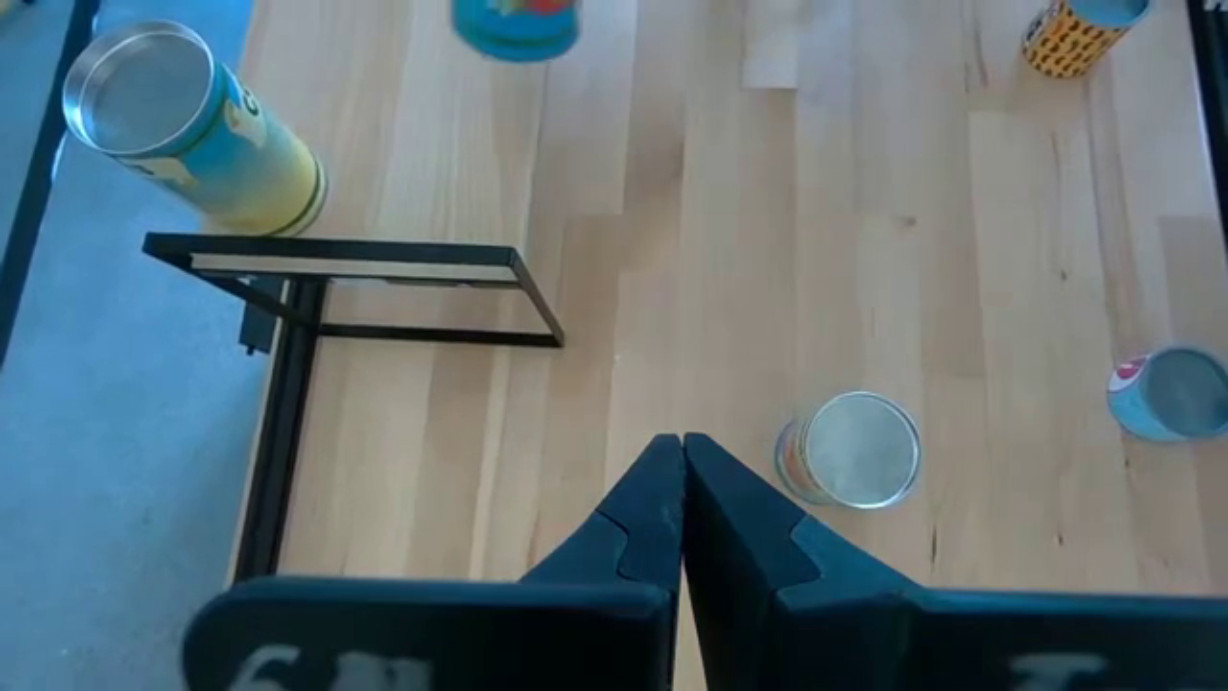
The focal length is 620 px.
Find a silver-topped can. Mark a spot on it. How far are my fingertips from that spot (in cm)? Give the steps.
Where the fingertips would meet: at (676, 460), depth ≈ 11.0 cm
Silver-topped can: at (164, 112), depth ≈ 27.5 cm
Forward = object depth − fingertip depth = 27.5 − 11.0 = 16.5 cm
Right of the fingertips ≈ -21.4 cm
Down from the fingertips ≈ -12.6 cm
Distance = √(forward² + right² + down²) = √(16.5² + (-21.4)² + (-12.6)²) = 29.8 cm
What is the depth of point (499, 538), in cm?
45.9
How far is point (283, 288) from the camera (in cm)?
49.4
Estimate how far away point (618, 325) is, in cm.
49.1
